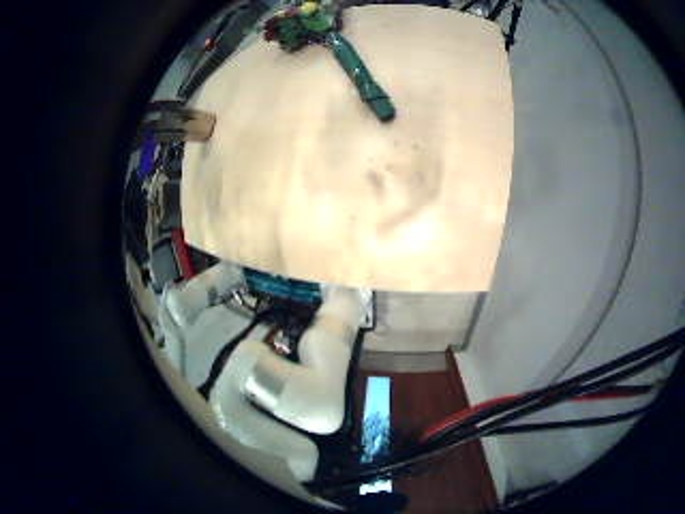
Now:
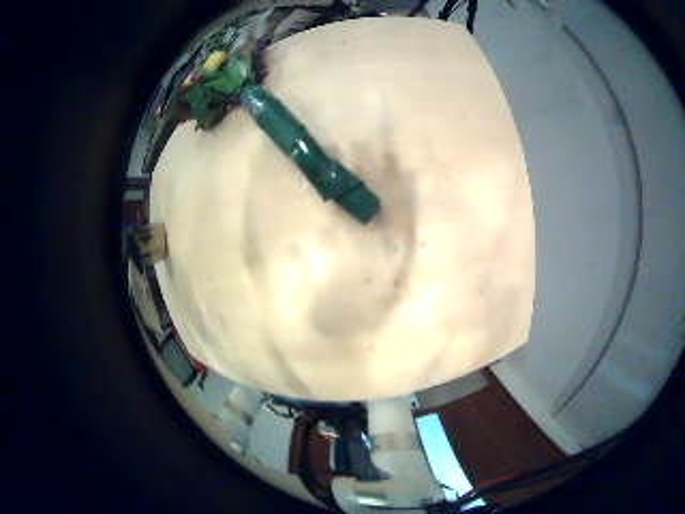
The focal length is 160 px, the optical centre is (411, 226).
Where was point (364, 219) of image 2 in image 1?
[382, 119]
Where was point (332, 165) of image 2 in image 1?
[373, 83]
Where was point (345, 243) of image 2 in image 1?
[366, 131]
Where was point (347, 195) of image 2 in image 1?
[375, 100]
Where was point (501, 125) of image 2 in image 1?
[501, 96]
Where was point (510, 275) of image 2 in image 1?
[479, 204]
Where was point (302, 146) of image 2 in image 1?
[357, 71]
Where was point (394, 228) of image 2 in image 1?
[401, 132]
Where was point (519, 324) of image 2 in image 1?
[480, 262]
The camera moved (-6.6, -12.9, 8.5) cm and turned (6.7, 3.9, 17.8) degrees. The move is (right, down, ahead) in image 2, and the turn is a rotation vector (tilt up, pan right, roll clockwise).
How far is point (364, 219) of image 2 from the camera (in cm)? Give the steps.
In image 1: (382, 119)
Lens distortion: too large to triangulate
Depth by eye ≈ 16.9 cm
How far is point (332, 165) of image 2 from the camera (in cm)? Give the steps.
In image 1: (373, 83)
Lens distortion: too large to triangulate
Depth by eye ≈ 15.2 cm
